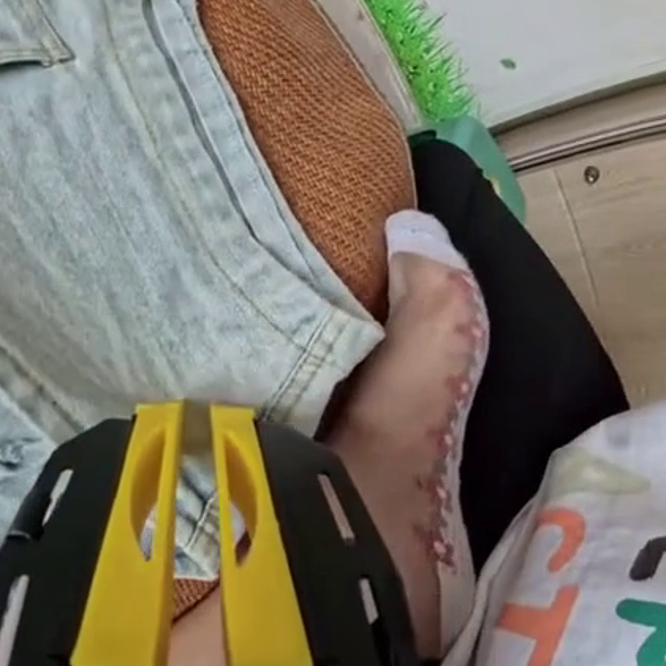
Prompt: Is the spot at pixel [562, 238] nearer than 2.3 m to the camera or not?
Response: yes

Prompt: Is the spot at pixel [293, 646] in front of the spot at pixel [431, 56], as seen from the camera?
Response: yes

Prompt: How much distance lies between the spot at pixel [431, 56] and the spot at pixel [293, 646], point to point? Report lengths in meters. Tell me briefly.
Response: Looks like 1.68 m.

